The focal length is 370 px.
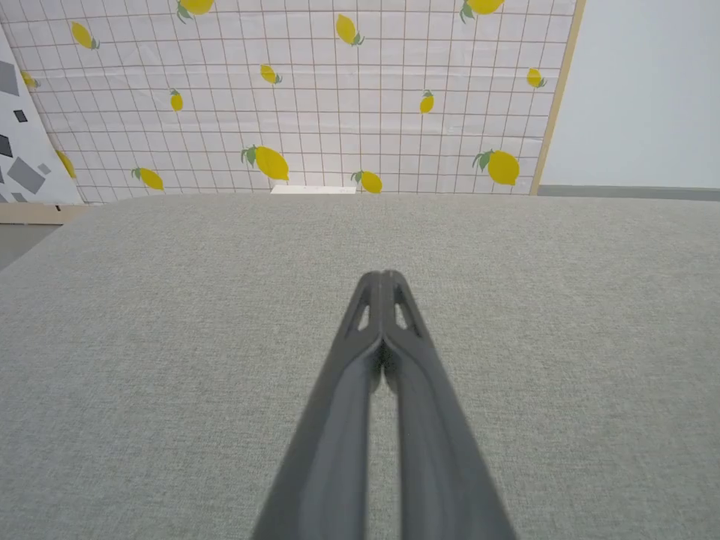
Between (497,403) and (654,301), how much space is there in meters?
0.16

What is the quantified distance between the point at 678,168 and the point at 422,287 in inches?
47.59

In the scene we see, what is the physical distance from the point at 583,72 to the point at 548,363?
38.37 inches

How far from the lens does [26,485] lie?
0.19 metres

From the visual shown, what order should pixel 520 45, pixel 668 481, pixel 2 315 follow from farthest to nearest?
pixel 520 45 → pixel 2 315 → pixel 668 481

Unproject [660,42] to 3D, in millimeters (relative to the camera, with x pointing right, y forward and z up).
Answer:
(741, 830, 561)

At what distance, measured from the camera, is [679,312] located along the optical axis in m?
0.26

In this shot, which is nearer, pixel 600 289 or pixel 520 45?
pixel 600 289

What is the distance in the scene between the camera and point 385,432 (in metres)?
0.20

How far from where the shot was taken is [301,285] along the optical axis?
29.3 cm

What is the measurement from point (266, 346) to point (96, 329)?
13.2 cm

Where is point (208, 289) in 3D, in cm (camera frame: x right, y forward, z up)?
(-12.1, 29.4, -1.6)

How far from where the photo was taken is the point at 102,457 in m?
0.20

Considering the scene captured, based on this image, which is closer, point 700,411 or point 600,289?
point 700,411

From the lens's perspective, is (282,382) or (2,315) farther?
(2,315)

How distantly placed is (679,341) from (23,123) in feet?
4.34

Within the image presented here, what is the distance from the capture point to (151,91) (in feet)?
2.75

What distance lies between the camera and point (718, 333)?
0.24 m

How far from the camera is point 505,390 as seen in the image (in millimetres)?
212

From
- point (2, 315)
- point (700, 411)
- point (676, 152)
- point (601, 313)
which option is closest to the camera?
point (700, 411)

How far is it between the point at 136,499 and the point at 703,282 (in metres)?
0.41

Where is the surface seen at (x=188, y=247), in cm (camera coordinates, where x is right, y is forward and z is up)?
(-16.1, 34.5, 2.2)

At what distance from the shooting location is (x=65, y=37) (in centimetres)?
77.1
